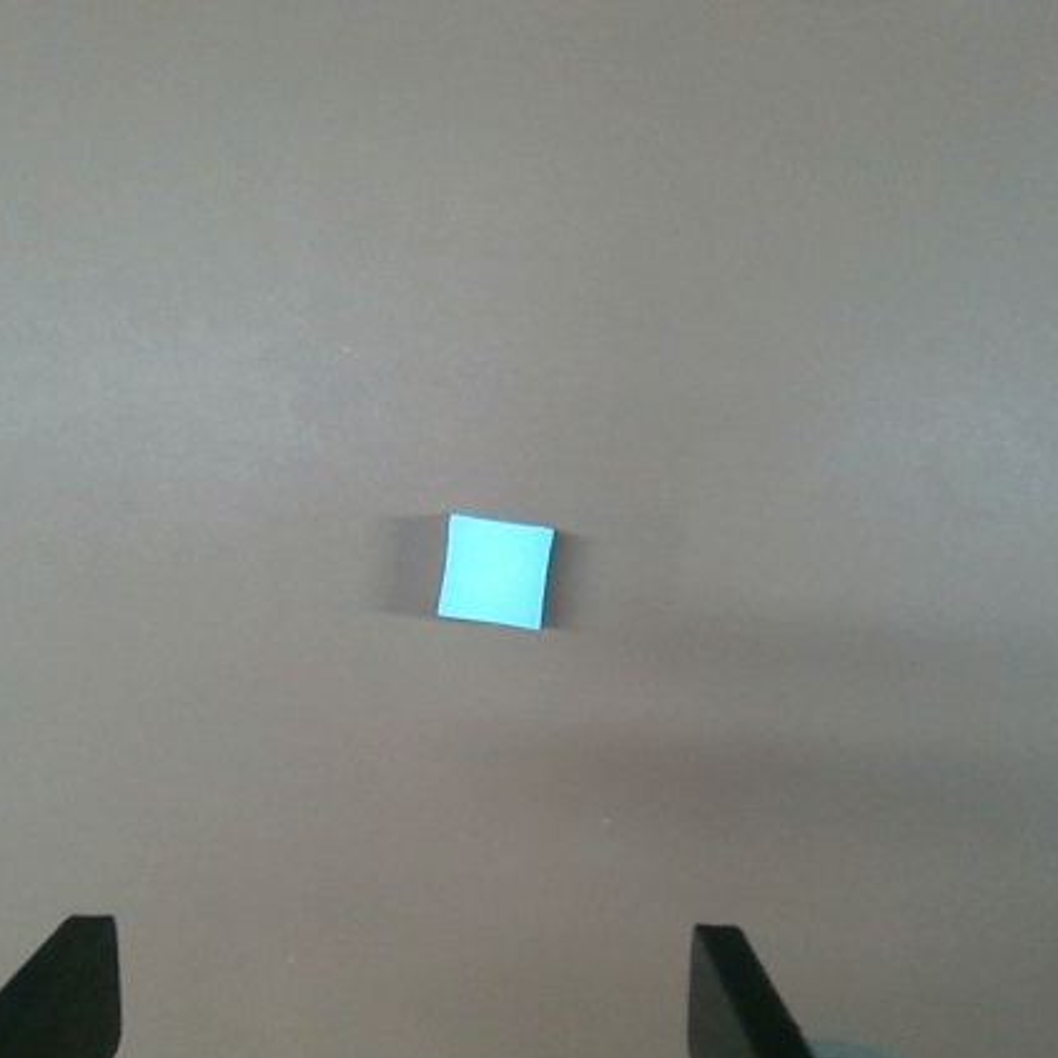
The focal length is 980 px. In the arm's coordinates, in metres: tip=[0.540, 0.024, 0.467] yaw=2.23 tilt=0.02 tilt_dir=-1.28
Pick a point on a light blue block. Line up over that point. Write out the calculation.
Light blue block: pixel (497, 570)
Going straight down, the gripper lands at: (464, 649)
Error right in the image ~ 0.022 m
Error up in the image ~ 0.053 m
Image right, in the arm's axes = (cos(yaw), sin(yaw)) = (cos(2.23), sin(2.23)) = (-0.612, 0.790)
Image up, in the arm's axes = (-sin(yaw), cos(yaw)) = (-0.790, -0.612)
Move = error right * image right + error up * image up = 0.022 * (-0.612, 0.790) + 0.053 * (-0.790, -0.612) = (-0.055, -0.015) m
Target = tip + move = (0.540, 0.024) + (-0.055, -0.015) = (0.485, 0.009) m
Distance to move = sqrt((-0.055)**2 + (-0.015)**2) = 0.057 m
Lined up to begin with (within 0.02 m)? 0.057 >= 0.02, so no
